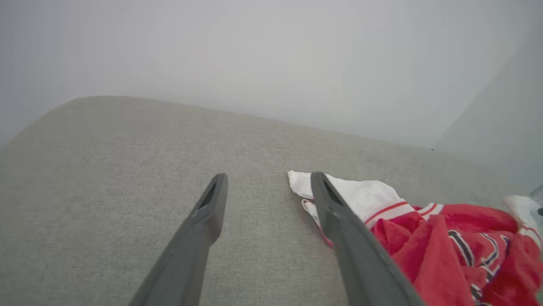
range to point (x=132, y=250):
18.7 centimeters.
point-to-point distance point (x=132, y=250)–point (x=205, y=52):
41.1 centimeters.
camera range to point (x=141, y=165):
26.2 centimeters.
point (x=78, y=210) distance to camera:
20.4 centimeters.
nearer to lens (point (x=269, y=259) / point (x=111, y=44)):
Point (x=269, y=259).
